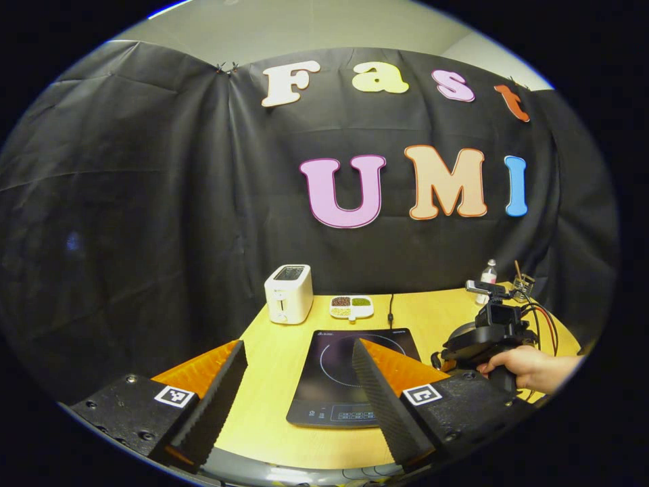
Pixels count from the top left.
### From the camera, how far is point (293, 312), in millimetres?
Approximately 634 millimetres.

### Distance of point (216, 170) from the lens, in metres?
Roughly 0.723 metres from the viewpoint.

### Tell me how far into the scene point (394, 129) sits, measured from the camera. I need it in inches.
26.6 inches or so.

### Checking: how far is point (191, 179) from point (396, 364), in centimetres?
Best guess: 79.0 centimetres.

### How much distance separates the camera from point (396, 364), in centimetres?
Point (396, 364) sits about 10.6 centimetres away.

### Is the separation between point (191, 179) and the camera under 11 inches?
no

